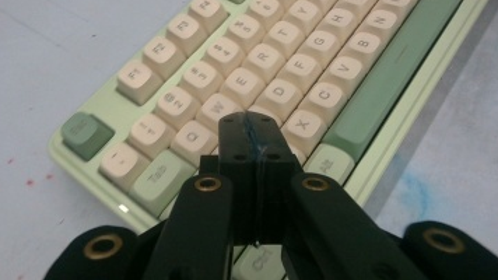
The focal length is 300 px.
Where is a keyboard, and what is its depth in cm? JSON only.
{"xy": [328, 59], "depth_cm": 15.2}
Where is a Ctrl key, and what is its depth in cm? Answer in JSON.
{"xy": [87, 133], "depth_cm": 14.0}
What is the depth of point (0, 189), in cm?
17.8
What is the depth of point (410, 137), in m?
0.157
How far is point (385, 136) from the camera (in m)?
0.137
